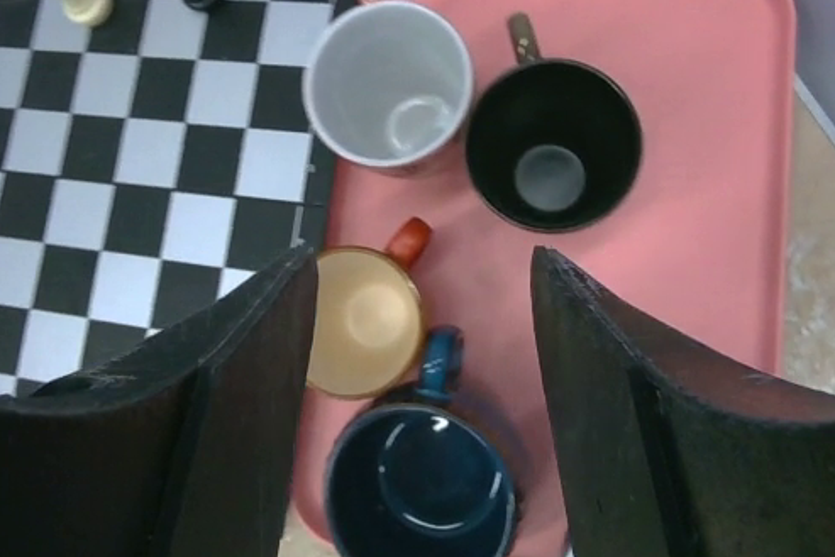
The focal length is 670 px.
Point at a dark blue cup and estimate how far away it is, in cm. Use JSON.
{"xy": [420, 490], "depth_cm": 31.4}
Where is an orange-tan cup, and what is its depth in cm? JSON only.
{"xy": [371, 325], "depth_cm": 28.2}
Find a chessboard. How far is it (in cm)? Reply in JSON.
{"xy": [82, 185], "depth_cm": 35.8}
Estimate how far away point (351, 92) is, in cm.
29.3
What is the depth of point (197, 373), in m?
0.08
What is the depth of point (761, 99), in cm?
32.1
